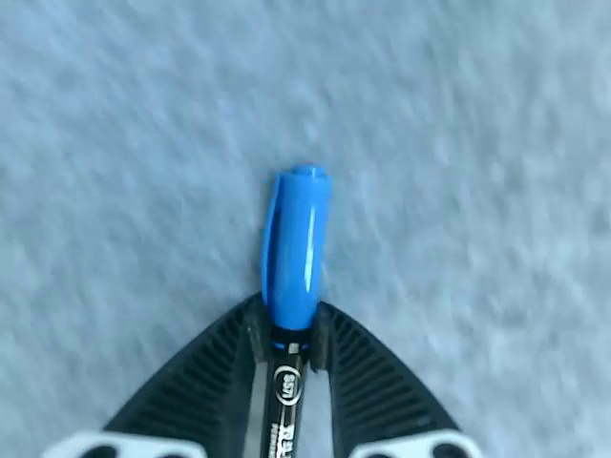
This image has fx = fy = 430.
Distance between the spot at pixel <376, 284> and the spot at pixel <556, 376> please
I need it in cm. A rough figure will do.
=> About 7 centimetres.
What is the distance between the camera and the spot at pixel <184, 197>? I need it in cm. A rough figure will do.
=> About 12 centimetres.
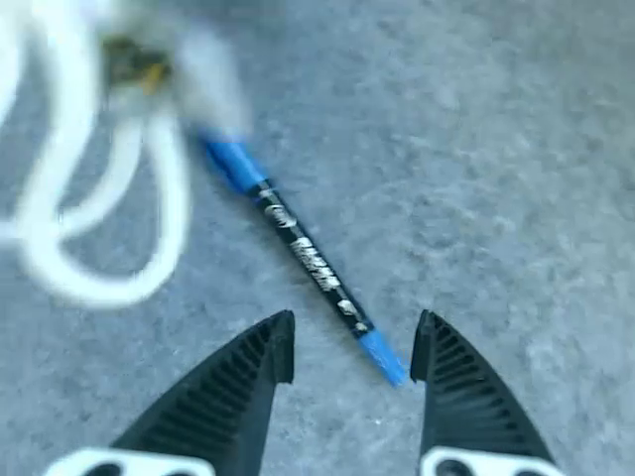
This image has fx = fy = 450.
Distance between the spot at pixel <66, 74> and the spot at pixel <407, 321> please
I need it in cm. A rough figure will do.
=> About 18 centimetres.
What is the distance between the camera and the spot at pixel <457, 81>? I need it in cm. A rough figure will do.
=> About 20 centimetres.
